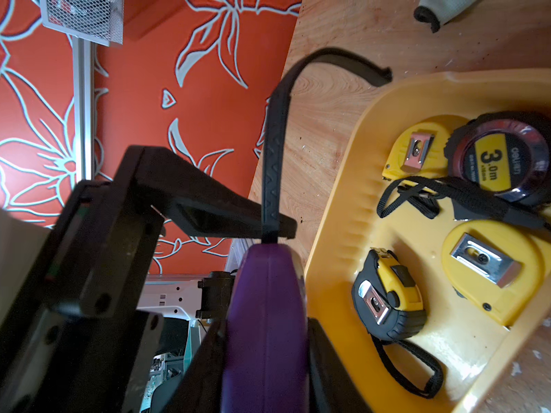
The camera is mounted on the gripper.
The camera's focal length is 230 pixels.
1. Camera distance of pixel column 116, row 202? A rough figure will do. Answer in a sentence.
The camera is separated from pixel column 116, row 202 by 97 mm.
2. what is distance between pixel column 308, row 379 and pixel column 482, row 349
A rough figure will do. Answer in a sentence.
A string stretched from pixel column 308, row 379 to pixel column 482, row 349 would measure 182 mm.
3. What's the as-the-crow-flies distance from pixel column 271, row 69 to pixel column 298, row 51? A rough figure will do. Answer in a sentence.
From pixel column 271, row 69 to pixel column 298, row 51 it is 122 mm.
